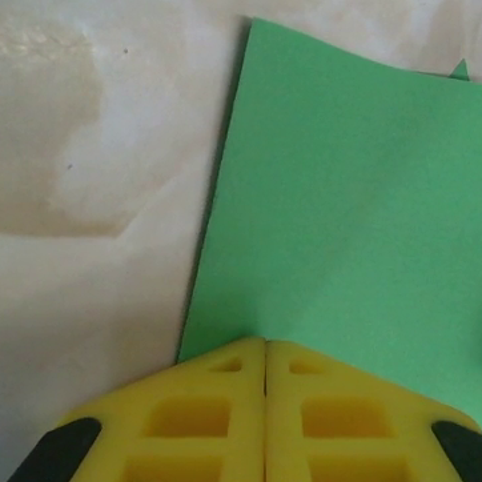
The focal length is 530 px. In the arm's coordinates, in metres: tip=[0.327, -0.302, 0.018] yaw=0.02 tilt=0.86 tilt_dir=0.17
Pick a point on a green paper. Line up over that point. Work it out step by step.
Green paper: pixel (401, 224)
Going straight down, the gripper lands at: (252, 358)
Offset right in the picture ≈ 0.022 m
Offset up in the picture ≈ 0.024 m
Picture right, in the arm's axes = (cos(yaw), sin(yaw)) = (cos(0.02), sin(0.02)) = (1.000, 0.020)
Picture up, in the arm's axes = (-sin(yaw), cos(yaw)) = (-0.020, 1.000)
Move = offset right × picture right + offset up × picture up = 0.022 × (1.000, 0.020) + 0.024 × (-0.020, 1.000) = (0.022, 0.024) m
Goal = tip + move = (0.327, -0.302) + (0.022, 0.024) = (0.349, -0.278) m
Distance to move = √(0.022² + 0.024²) = 0.033 m
Lined up already (within 0.02 m)? 0.033 ≥ 0.02, so no
